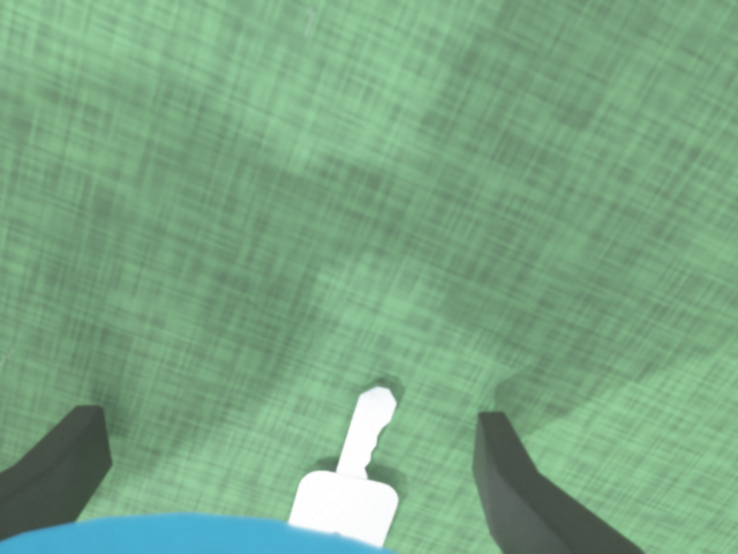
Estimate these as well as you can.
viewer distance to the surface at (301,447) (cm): 12.8
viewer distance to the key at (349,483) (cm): 12.8
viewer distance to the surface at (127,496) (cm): 13.3
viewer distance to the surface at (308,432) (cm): 12.6
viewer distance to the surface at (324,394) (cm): 12.2
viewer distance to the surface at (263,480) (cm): 13.1
